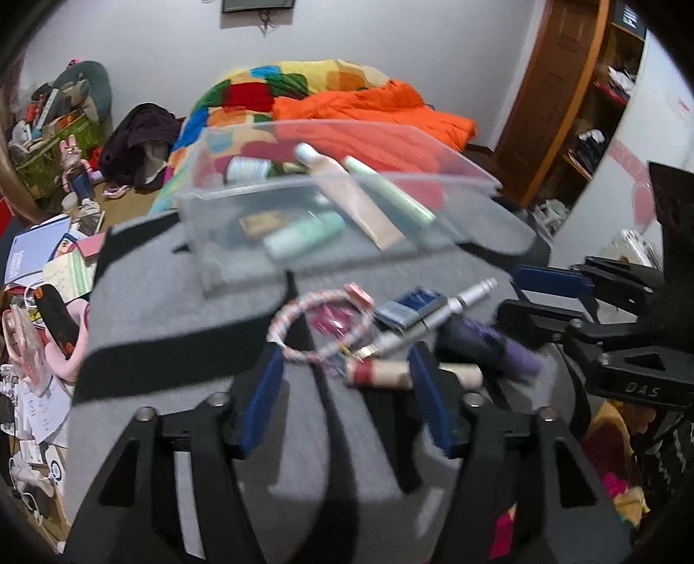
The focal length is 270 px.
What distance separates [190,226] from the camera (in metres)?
0.136

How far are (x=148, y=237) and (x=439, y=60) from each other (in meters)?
2.082

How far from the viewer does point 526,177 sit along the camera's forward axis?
176.2cm

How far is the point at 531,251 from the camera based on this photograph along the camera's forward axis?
0.273m

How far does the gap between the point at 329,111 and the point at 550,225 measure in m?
1.419

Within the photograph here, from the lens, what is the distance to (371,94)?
0.546 m

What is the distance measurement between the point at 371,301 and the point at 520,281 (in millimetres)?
108

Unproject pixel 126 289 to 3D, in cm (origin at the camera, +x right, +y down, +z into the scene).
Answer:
(-18.1, 0.7, 16.3)

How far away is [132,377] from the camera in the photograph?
118 millimetres

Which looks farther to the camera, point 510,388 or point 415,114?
point 415,114

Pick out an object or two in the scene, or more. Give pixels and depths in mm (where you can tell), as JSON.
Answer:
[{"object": "braided ring", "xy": [319, 323]}, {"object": "silver pen", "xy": [442, 310], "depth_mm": 177}, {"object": "clear plastic bin", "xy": [226, 203]}, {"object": "purple bottle", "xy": [495, 342], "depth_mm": 145}, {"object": "blue packet", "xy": [410, 306], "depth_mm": 174}, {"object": "wooden door", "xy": [551, 90]}]

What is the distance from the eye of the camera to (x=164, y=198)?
0.400 meters

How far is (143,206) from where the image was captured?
604mm

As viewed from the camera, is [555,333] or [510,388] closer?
[555,333]

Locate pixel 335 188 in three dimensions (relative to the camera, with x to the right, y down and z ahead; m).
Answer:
(-0.008, -0.057, 0.159)

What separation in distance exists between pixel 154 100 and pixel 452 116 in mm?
1662

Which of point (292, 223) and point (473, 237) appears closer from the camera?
point (292, 223)

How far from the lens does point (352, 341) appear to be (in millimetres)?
159
